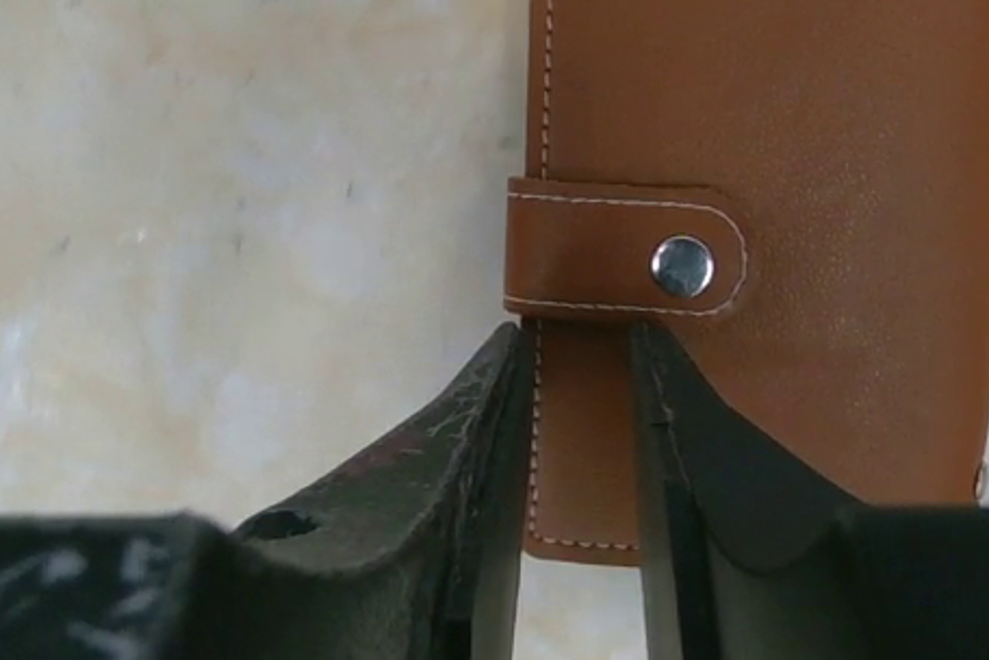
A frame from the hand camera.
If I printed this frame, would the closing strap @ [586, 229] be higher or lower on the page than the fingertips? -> higher
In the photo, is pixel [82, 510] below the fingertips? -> yes
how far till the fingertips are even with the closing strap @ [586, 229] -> 1.2 centimeters
